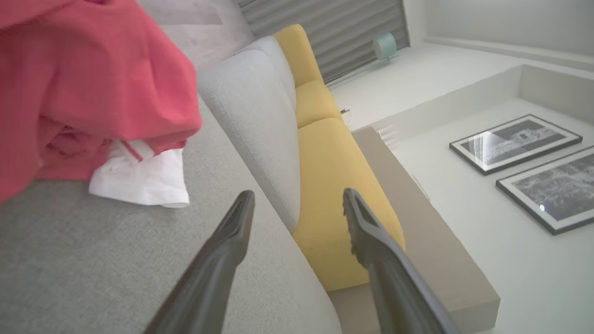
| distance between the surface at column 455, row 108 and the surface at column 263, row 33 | 2.67 m. |
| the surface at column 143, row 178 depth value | 0.20 m. |
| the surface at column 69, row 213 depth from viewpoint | 0.15 m. |
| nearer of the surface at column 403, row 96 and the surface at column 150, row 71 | The surface at column 150, row 71. |
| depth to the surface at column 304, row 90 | 2.41 m. |
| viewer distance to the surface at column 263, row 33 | 3.20 m. |
